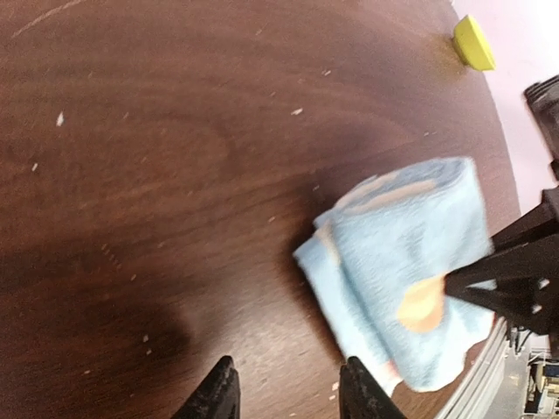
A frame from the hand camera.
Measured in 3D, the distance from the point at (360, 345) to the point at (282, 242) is 7.2 cm.
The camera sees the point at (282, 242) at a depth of 14.4 cm.
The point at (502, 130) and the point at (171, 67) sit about 67.5 cm from each other.
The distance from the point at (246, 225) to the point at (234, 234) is 0.7 cm.
